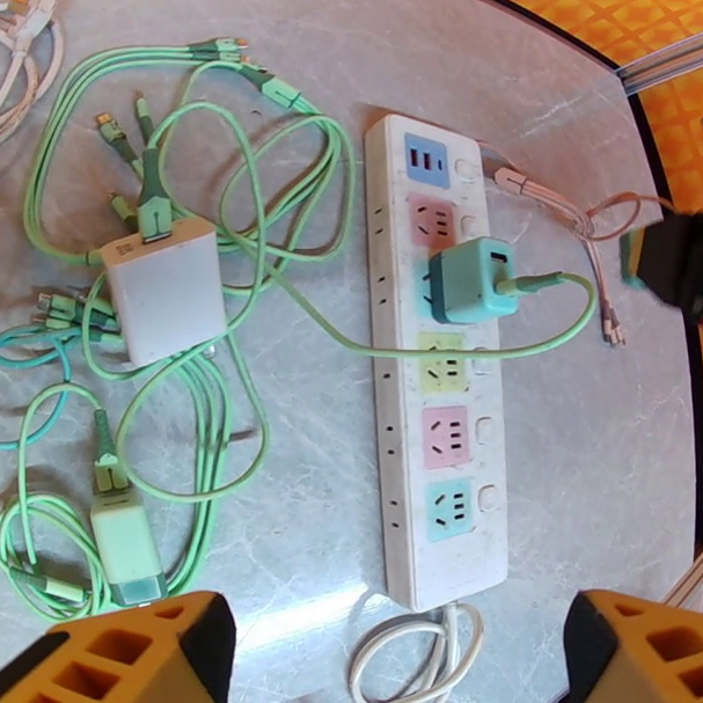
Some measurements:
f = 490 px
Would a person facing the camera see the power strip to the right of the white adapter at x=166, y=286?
no
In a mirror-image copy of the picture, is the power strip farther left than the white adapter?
yes
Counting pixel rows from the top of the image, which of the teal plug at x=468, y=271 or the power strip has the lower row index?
the teal plug
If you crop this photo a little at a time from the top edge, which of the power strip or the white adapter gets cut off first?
the white adapter
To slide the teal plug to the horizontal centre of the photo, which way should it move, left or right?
left
